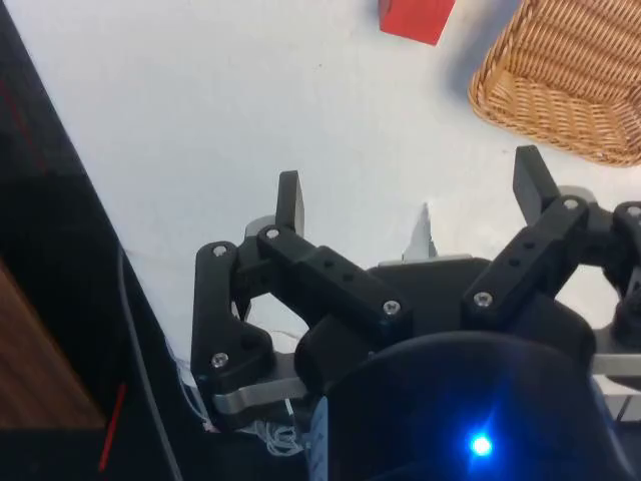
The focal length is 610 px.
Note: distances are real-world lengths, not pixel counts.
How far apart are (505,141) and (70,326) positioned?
4.180 ft

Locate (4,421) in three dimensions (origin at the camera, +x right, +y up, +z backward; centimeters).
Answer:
(-60.0, -32.1, -115.8)

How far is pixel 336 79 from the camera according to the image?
1.907 ft

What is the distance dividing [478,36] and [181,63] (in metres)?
0.273

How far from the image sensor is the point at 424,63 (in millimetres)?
568

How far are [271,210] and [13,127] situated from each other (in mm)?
928

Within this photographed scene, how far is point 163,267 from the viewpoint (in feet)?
2.555

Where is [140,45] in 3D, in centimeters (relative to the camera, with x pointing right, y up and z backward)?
(-16.7, 18.9, -56.3)

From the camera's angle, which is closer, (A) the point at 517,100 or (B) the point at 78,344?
(A) the point at 517,100

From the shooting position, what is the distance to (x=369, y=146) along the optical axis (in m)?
0.636

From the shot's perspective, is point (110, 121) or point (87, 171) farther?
point (87, 171)

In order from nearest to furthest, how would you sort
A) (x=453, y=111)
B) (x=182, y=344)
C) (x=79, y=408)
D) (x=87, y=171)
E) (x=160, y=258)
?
(x=453, y=111) → (x=87, y=171) → (x=160, y=258) → (x=182, y=344) → (x=79, y=408)

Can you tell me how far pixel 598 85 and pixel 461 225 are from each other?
212mm

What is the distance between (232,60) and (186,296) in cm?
35.9

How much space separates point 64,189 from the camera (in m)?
1.457

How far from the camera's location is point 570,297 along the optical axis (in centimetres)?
79.7

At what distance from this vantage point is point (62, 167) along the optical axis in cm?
142.2

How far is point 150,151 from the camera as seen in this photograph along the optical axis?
2.132 ft

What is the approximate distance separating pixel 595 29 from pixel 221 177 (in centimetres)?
38.9

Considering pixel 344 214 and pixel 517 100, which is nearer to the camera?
pixel 517 100

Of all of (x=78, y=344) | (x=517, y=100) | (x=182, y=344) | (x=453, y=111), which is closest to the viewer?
(x=517, y=100)

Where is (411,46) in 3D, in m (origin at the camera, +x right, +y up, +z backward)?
(0.080, 0.186, -0.556)

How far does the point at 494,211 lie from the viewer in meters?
0.696
